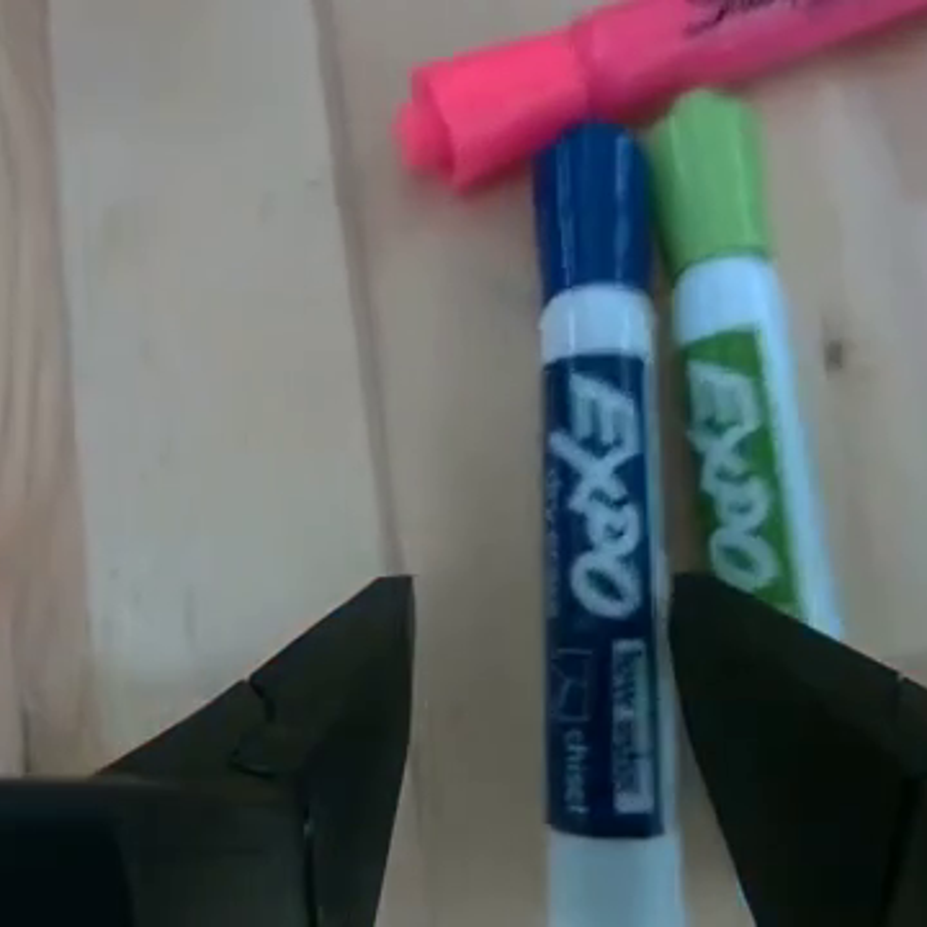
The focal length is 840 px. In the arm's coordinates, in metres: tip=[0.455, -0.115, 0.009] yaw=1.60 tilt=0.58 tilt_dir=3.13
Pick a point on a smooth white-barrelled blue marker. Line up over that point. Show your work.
Smooth white-barrelled blue marker: at (596, 557)
Spot straight below the gripper: (550, 617)
Offset right in the image ~ 0.006 m
Offset up in the image ~ 0.008 m
Image right, in the arm's axes = (cos(yaw), sin(yaw)) = (cos(1.60), sin(1.60)) = (-0.029, 1.000)
Image up, in the arm's axes = (-sin(yaw), cos(yaw)) = (-1.000, -0.029)
Move = offset right * image right + offset up * image up = 0.006 * (-0.029, 1.000) + 0.008 * (-1.000, -0.029) = (-0.008, 0.006) m
New position = tip + move = (0.455, -0.115) + (-0.008, 0.006) = (0.447, -0.109) m
Distance to move = sqrt((-0.008)**2 + 0.006**2) = 0.010 m
Already lined up (within 0.02 m)? 0.010 < 0.02, so yes
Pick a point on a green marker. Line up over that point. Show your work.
Green marker: at (740, 477)
Spot straight below the gripper: (550, 617)
Offset right in the image ~ 0.027 m
Offset up in the image ~ 0.019 m
Image right, in the arm's axes = (cos(yaw), sin(yaw)) = (cos(1.60), sin(1.60)) = (-0.029, 1.000)
Image up, in the arm's axes = (-sin(yaw), cos(yaw)) = (-1.000, -0.029)
Move = offset right * image right + offset up * image up = 0.027 * (-0.029, 1.000) + 0.019 * (-1.000, -0.029) = (-0.020, 0.026) m
New position = tip + move = (0.455, -0.115) + (-0.020, 0.026) = (0.435, -0.089) m
Distance to move = sqrt((-0.020)**2 + 0.026**2) = 0.033 m
Already lined up (within 0.02 m)? 0.033 >= 0.02, so no
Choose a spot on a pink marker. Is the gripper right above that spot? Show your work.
Pink marker: at (637, 63)
Spot straight below the gripper: (550, 617)
Offset right in the image ~ 0.015 m
Offset up in the image ~ 0.083 m
Image right, in the arm's axes = (cos(yaw), sin(yaw)) = (cos(1.60), sin(1.60)) = (-0.029, 1.000)
Image up, in the arm's axes = (-sin(yaw), cos(yaw)) = (-1.000, -0.029)
Move = offset right * image right + offset up * image up = 0.015 * (-0.029, 1.000) + 0.083 * (-1.000, -0.029) = (-0.083, 0.013) m
New position = tip + move = (0.455, -0.115) + (-0.083, 0.013) = (0.372, -0.102) m
Distance to move = sqrt((-0.083)**2 + 0.013**2) = 0.084 m
Lined up (within 0.02 m)? 0.084 >= 0.02, so no
